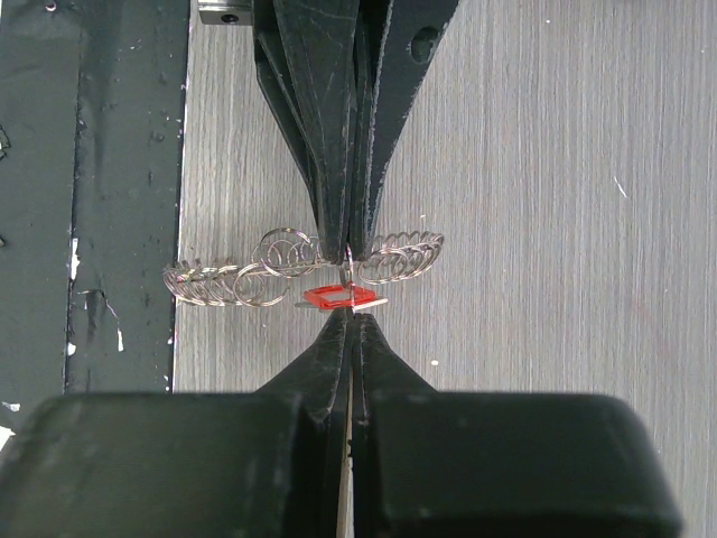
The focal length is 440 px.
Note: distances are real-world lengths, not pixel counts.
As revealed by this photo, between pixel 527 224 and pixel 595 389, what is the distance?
6.44 inches

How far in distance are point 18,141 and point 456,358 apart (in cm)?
32.6

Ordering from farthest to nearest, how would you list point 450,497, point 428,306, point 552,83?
1. point 552,83
2. point 428,306
3. point 450,497

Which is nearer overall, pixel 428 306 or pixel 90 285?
pixel 90 285

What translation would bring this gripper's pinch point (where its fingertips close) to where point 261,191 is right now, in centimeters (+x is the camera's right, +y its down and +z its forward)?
(-6.5, -7.1, 15.1)

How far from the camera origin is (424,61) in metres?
0.118

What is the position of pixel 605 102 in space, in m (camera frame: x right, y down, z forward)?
(0.221, -0.149, 0.391)

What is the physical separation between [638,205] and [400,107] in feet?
1.221

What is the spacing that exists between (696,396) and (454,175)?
0.337 meters

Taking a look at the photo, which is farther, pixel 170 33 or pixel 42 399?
pixel 170 33

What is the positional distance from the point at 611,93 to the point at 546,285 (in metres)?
0.187

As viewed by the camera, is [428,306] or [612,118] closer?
[428,306]

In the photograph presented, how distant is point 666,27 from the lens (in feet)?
1.352

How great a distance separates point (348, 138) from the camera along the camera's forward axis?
12.9cm

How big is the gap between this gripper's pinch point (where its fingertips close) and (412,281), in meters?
0.191

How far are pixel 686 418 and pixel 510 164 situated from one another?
31.1cm

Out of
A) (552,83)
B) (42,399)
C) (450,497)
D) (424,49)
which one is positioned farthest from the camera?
(552,83)

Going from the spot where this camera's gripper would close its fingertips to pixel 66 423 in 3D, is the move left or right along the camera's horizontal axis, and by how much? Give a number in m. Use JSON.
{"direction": "left", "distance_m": 0.019}

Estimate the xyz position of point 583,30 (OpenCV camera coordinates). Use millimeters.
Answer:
(197, -210, 383)

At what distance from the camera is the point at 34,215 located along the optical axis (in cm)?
25.8

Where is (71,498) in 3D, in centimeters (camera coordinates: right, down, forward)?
(-2.0, 1.6, 3.0)

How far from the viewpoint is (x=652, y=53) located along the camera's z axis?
0.408 m

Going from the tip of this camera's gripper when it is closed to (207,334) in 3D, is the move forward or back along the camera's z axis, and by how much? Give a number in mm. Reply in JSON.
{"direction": "forward", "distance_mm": 140}

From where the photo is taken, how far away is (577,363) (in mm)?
385

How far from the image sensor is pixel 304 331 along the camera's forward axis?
30.9 cm

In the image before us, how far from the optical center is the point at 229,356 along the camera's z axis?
0.294 meters

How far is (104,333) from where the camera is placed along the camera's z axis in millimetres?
271
